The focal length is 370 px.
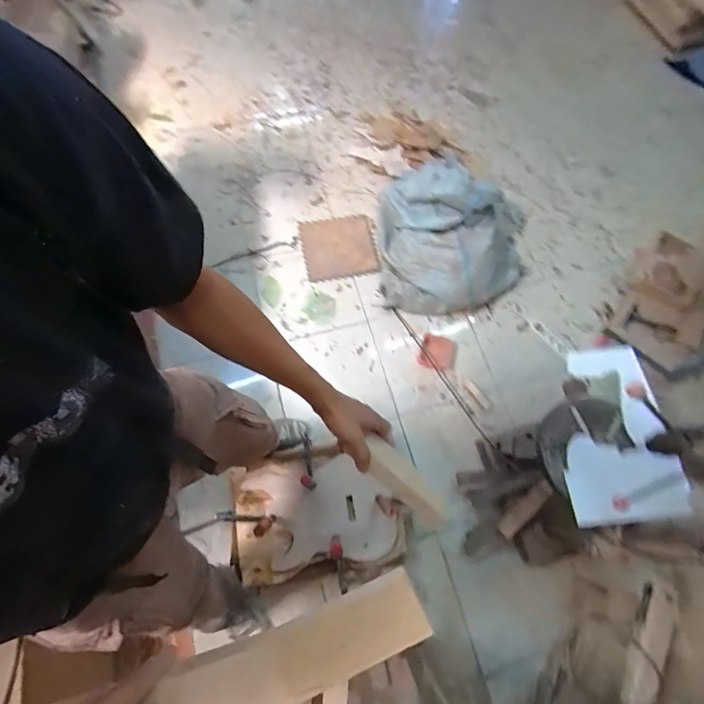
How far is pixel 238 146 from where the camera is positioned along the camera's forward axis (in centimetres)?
167.5

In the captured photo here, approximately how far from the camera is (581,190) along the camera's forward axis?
5.647 ft

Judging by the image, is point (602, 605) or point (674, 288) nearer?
point (602, 605)

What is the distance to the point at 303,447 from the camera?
48.86 inches

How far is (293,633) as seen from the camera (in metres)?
0.37

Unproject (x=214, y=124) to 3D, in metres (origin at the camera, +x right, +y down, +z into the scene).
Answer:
(-0.628, -1.037, 1.691)

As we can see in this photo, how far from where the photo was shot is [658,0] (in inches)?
72.61

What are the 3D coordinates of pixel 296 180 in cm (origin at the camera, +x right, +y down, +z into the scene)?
(-24.7, -77.0, 166.5)

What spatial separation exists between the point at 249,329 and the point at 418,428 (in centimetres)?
101.2

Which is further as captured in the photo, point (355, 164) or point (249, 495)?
point (355, 164)

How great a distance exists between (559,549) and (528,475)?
8.66 inches

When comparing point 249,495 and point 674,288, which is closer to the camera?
point 249,495

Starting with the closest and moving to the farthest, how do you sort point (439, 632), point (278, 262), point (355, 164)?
point (439, 632), point (278, 262), point (355, 164)

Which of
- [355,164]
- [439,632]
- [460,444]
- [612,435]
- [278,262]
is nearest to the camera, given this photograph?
[612,435]

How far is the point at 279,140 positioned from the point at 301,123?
0.15 metres

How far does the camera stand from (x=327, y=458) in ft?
3.83

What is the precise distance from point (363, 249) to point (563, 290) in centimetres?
91.9

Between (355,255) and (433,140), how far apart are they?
2.331ft

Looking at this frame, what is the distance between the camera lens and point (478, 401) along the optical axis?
1.37 m

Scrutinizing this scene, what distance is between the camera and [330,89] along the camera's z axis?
5.953 feet

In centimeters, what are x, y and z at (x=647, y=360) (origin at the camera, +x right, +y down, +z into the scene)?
(113.0, 3.2, 141.9)

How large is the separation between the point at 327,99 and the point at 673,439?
193.9cm

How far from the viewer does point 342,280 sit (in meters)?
1.54
